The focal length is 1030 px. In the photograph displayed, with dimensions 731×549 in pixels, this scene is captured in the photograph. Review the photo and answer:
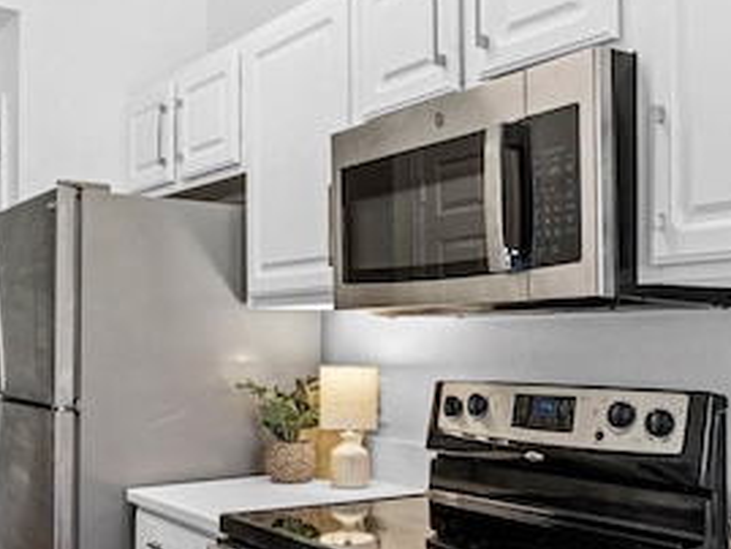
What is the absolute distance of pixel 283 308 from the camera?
8.34 ft

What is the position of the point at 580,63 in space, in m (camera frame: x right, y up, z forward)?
(0.33, 0.33, 1.63)

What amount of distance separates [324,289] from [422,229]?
0.45 m

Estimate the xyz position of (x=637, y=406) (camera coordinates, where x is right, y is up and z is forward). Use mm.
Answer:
(494, -241, 1883)

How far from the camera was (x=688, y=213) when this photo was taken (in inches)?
60.7

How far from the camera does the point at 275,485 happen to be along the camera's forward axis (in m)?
2.55

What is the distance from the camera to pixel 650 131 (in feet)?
5.30

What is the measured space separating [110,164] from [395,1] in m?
1.54

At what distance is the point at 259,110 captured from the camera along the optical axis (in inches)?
102

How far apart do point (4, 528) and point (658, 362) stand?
182 cm

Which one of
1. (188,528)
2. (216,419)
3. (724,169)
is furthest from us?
(216,419)

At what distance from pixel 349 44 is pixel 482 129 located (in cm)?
57

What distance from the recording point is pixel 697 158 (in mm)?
1529

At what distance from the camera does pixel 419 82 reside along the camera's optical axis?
2.06m

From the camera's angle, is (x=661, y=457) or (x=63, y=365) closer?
(x=661, y=457)

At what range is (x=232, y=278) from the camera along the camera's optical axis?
8.78ft

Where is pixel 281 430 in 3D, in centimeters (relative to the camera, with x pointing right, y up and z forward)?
(-22, -41, 267)

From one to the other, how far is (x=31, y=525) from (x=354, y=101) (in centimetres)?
134

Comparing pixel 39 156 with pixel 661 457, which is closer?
pixel 661 457

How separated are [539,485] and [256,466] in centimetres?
92

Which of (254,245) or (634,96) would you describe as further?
(254,245)

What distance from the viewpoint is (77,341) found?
242 centimetres

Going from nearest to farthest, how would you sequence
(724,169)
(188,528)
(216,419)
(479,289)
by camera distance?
(724,169) < (479,289) < (188,528) < (216,419)
